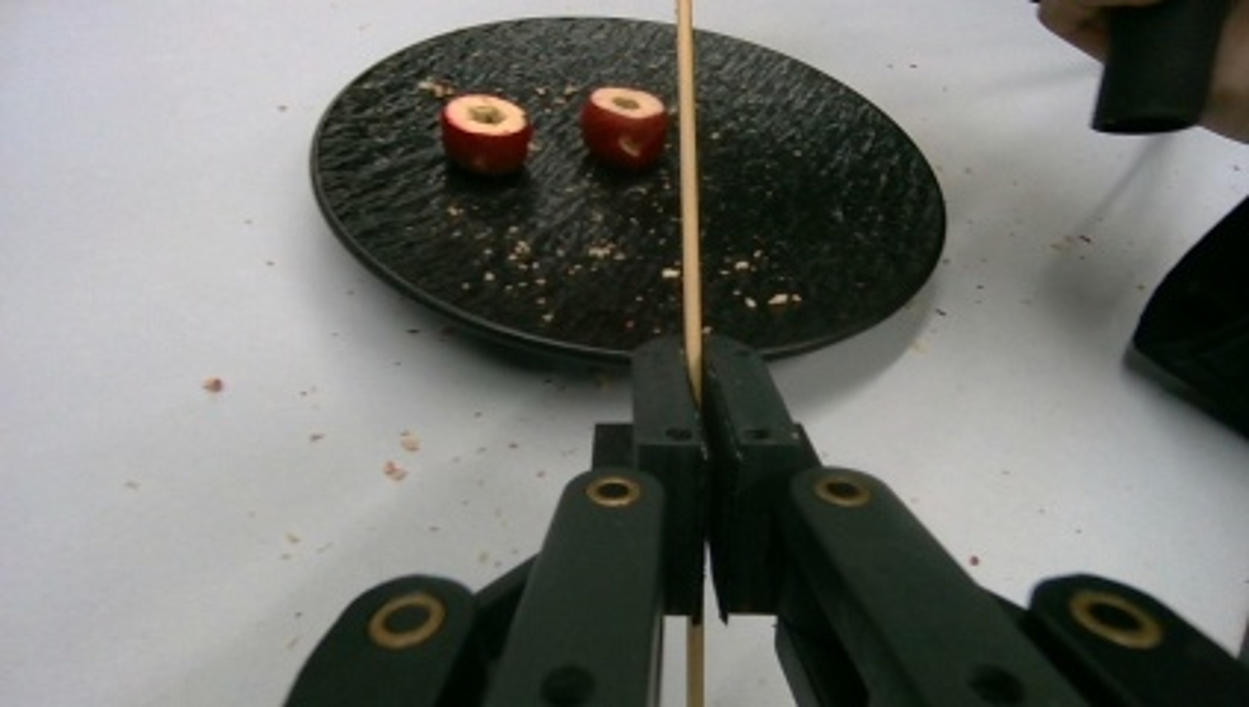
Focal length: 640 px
Judging sizes from this photo as if everything were the same distance away, would you overestimate or underestimate the size of the thin wooden skewer seen at x=696, y=360 relative to the red cored fruit seen at x=623, y=113? overestimate
If someone said the red cored fruit seen at x=623, y=113 is farther from the camera than the thin wooden skewer seen at x=696, y=360, would they be right or wrong? right
